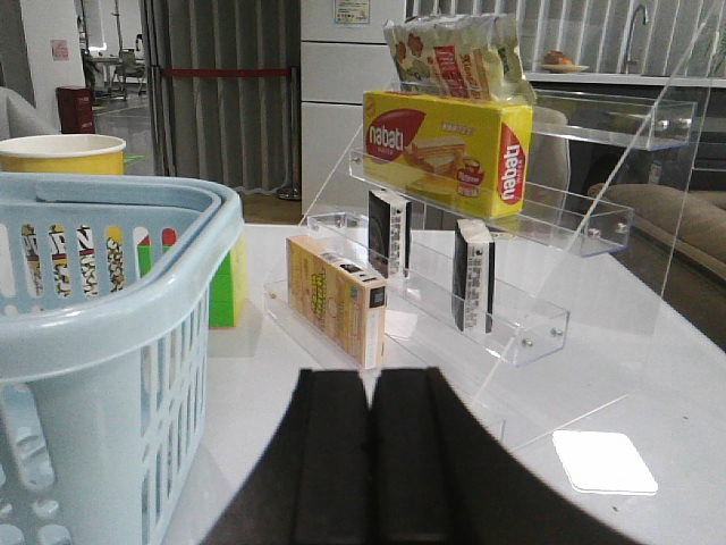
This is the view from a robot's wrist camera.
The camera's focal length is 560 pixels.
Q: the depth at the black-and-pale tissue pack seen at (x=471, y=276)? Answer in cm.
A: Its depth is about 40.9 cm.
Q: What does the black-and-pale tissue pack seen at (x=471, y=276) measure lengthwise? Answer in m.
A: Best guess, 0.082 m.
